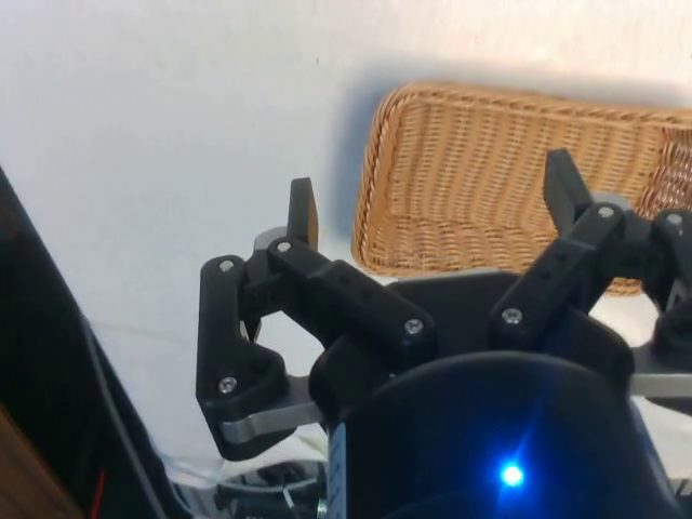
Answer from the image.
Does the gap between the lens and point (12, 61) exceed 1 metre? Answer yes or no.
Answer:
No.
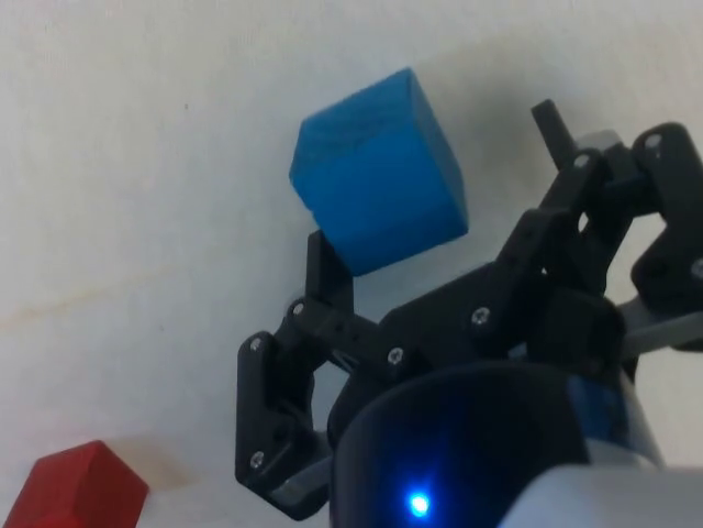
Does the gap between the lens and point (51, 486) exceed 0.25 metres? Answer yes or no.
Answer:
Yes.
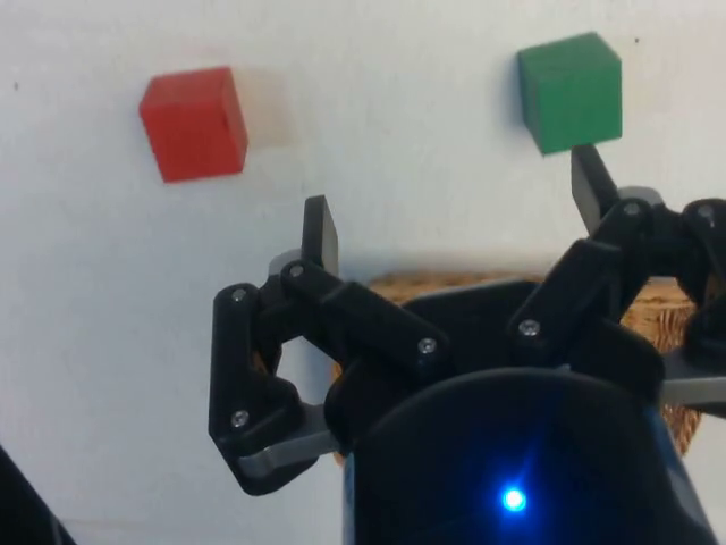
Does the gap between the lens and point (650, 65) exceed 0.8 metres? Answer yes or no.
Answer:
No.
